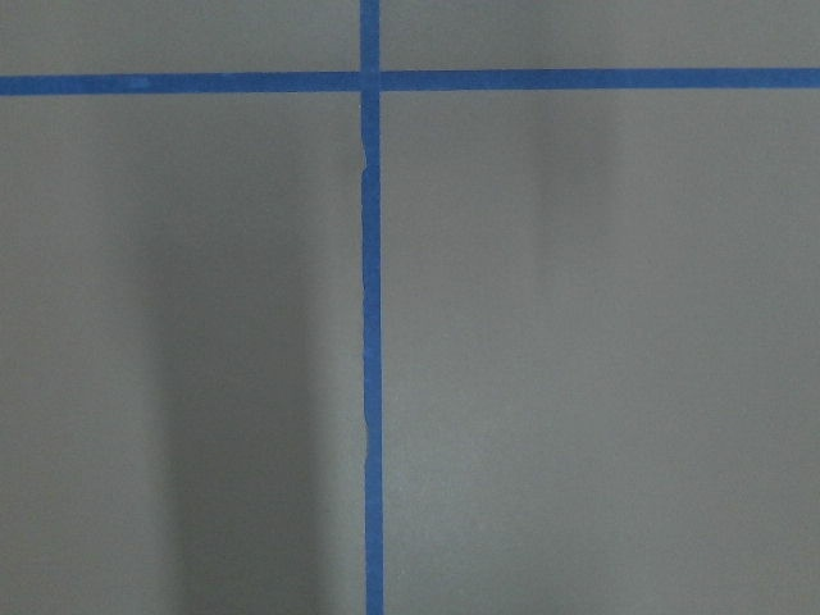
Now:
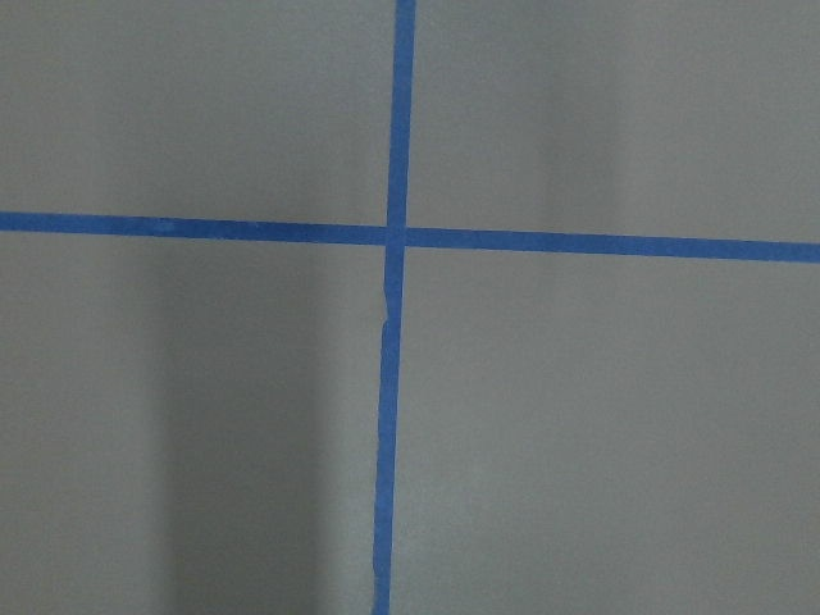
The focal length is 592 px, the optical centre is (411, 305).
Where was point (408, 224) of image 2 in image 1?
[382, 67]
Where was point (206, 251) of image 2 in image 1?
[181, 107]
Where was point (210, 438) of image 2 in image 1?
[195, 301]
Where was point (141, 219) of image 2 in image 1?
[115, 77]
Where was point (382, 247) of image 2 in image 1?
[357, 94]
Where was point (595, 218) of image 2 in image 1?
[584, 50]
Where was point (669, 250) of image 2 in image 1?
[666, 82]
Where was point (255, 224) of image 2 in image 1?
[228, 76]
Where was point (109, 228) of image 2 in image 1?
[84, 88]
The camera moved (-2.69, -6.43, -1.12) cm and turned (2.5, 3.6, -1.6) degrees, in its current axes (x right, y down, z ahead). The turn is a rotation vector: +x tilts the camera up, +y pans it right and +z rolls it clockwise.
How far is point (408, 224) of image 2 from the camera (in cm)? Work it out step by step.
Match in image 1: (382, 67)
Lens distortion: small
Corrected for the turn = (382, 67) rotated by (-2.5, -3.6, 1.6) degrees = (352, 94)
Disparity in y = 94 - 224 = -130 px
Pixels from centre = 94 - 305 = -211 px
Depth = (focal length * move down - pixels from centre * move ahead) / disparity = (592 * (-6.43) - (-211) * (-1.12)) / (-130) = (-3806.56 - 236.32) / (-130) = -4042.88 / (-130) = 31.1 cm
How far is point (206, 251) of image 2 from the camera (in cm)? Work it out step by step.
Match in image 1: (181, 107)
Lens distortion: small
Corrected for the turn = (181, 107) rotated by (-2.5, -3.6, 1.6) degrees = (146, 124)
Disparity in y = 124 - 251 = -127 px
Pixels from centre = 124 - 305 = -181 px
Depth = (focal length * move down - pixels from centre * move ahead) / disparity = (592 * (-6.43) - (-181) * (-1.12)) / (-127) = (-3806.56 - 202.72) / (-127) = -4009.28 / (-127) = 31.6 cm
